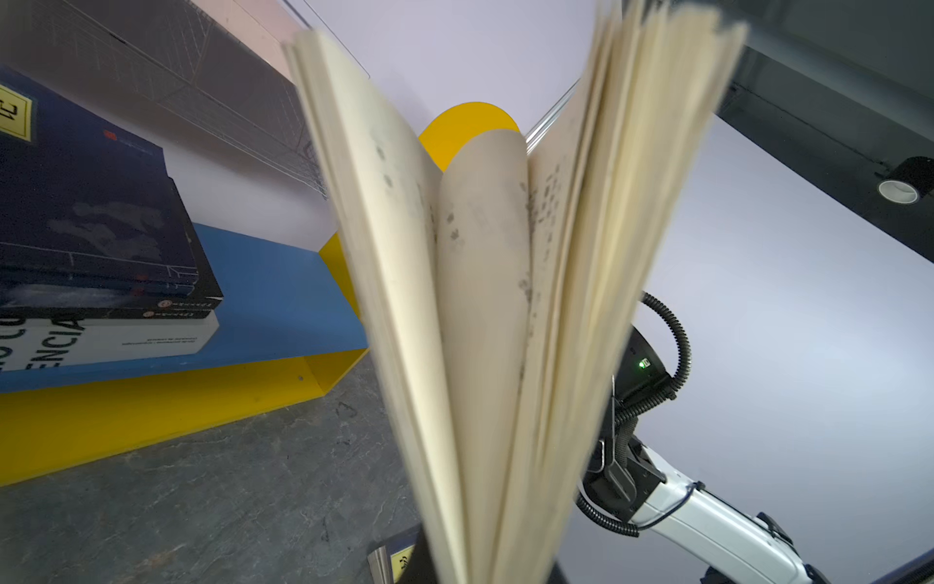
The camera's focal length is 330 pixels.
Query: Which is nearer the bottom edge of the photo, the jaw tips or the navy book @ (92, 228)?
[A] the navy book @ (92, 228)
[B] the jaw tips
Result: [B] the jaw tips
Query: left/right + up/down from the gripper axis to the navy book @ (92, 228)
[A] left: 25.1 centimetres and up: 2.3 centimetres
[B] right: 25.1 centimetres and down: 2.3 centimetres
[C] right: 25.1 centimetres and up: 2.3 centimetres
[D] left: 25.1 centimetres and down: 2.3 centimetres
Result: [A] left: 25.1 centimetres and up: 2.3 centimetres
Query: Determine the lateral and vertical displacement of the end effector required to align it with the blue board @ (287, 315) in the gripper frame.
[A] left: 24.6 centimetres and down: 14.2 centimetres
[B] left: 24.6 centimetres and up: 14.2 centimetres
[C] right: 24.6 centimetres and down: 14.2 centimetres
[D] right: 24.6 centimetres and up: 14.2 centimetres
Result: [A] left: 24.6 centimetres and down: 14.2 centimetres
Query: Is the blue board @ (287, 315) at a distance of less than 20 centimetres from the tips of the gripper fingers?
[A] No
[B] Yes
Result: [A] No
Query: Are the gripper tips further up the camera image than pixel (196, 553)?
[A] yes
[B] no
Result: [A] yes
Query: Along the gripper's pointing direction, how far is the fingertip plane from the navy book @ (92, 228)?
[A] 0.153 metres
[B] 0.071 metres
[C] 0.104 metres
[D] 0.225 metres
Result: [A] 0.153 metres
